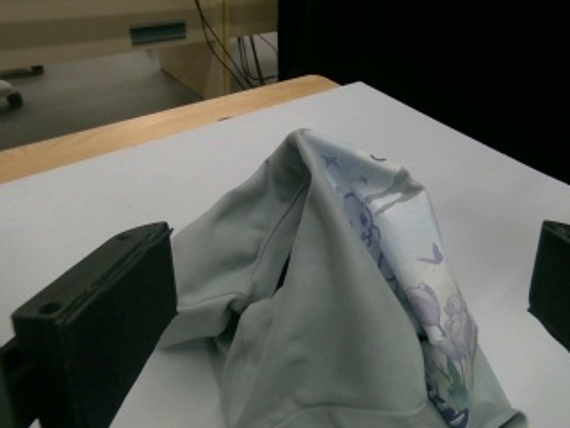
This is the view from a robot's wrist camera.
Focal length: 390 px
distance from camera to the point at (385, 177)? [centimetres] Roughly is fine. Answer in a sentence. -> Judging by eye, the point at (385, 177) is 22 centimeters from the camera.
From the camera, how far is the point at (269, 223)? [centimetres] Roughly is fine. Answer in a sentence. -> Relative to the camera, the point at (269, 223) sits at a depth of 25 centimeters.
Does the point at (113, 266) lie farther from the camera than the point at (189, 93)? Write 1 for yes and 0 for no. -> 0
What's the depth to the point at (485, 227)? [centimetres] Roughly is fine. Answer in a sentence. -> The estimated depth of the point at (485, 227) from the camera is 39 centimeters.
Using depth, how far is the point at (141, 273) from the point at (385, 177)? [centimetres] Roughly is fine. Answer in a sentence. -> The real-world distance between the point at (141, 273) and the point at (385, 177) is approximately 17 centimeters.
